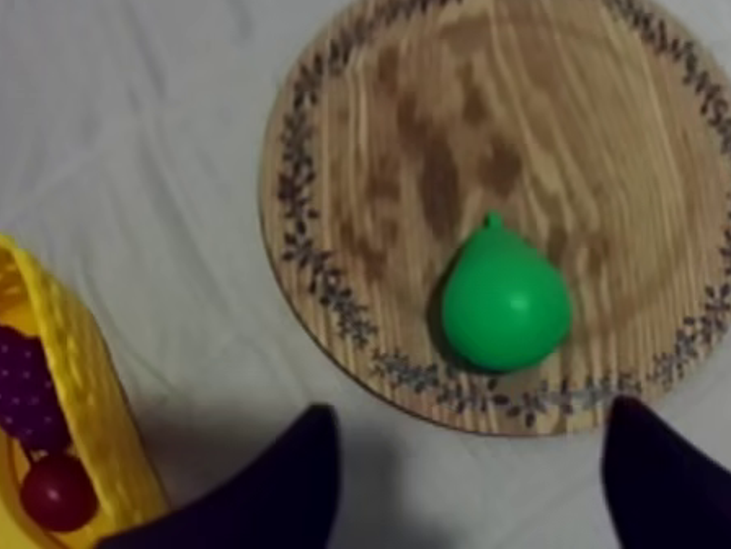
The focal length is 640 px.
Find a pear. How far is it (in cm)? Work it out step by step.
Location: (503, 303)
Endpoints: (453, 263), (554, 352)
Span in the image = sqrt((554 - 453)^2 + (352 - 263)^2) = 135 px
True span ≈ 7.3 cm
Distance = focal length * true span / span in the image = 640 * 7.3 / 135 = 34.6 cm
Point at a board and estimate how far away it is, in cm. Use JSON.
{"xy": [596, 116], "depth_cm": 40.2}
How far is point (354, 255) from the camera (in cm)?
38.0
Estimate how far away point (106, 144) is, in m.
0.404
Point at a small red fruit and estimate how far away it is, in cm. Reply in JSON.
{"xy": [57, 492], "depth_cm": 30.8}
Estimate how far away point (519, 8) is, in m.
0.421
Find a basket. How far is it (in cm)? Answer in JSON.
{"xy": [75, 376], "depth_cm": 26.2}
